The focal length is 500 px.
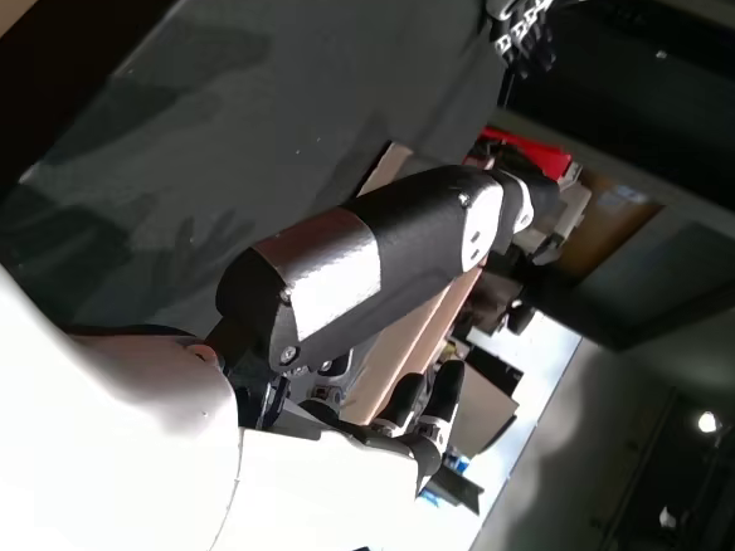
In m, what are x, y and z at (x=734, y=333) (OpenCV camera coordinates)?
(2.767, 0.442, 3.748)

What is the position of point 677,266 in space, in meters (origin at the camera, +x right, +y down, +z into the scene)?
(2.421, -0.074, 3.870)

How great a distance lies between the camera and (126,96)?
14.5 cm

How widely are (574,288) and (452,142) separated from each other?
4.582 metres

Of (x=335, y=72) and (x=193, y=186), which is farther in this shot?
(x=335, y=72)

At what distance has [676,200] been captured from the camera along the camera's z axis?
300.2 cm

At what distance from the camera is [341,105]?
27.2 cm

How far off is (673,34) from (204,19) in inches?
26.21

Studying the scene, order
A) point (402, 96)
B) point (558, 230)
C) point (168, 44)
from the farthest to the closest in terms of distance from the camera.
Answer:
point (558, 230)
point (402, 96)
point (168, 44)

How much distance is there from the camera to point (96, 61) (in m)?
0.132

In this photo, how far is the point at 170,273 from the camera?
212mm

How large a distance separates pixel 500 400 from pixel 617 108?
205.5 cm

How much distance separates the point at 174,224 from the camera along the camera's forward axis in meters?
0.197

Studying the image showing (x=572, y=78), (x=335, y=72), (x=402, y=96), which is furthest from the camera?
(x=572, y=78)

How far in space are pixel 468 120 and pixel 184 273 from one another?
44.0cm

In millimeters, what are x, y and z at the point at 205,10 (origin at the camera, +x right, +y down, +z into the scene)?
(-52, -84, 155)

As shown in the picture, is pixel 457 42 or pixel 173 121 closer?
pixel 173 121

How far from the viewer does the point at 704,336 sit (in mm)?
3963

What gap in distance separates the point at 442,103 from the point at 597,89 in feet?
9.730

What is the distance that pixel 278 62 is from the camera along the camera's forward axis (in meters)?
0.203

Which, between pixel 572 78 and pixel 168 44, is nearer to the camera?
pixel 168 44

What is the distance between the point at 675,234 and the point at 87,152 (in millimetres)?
4259

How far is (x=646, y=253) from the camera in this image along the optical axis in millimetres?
3960
